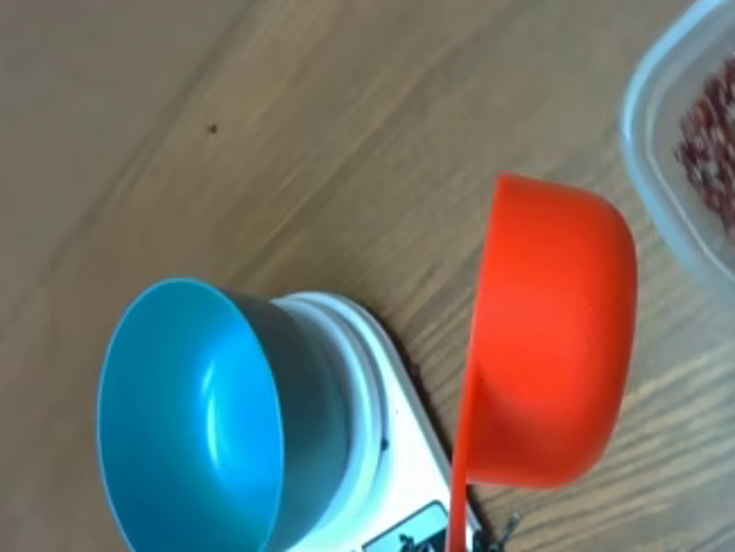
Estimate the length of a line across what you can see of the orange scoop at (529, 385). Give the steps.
Actual size: about 2.7 cm
Edge pixels: (464, 376), (620, 399)
Size in the image = sqrt((620 - 464)^2 + (399 - 376)^2) = 158 px
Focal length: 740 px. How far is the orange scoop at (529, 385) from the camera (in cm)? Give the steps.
Distance from the camera = focal length * actual size / size in the image = 740 * 2.7 / 158 = 12.6 cm
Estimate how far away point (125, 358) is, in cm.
42.8
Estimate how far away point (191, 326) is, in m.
0.431
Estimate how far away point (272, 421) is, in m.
0.438
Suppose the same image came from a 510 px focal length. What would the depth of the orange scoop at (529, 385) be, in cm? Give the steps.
Distance from the camera = focal length * actual size / size in the image = 510 * 2.7 / 158 = 8.7 cm
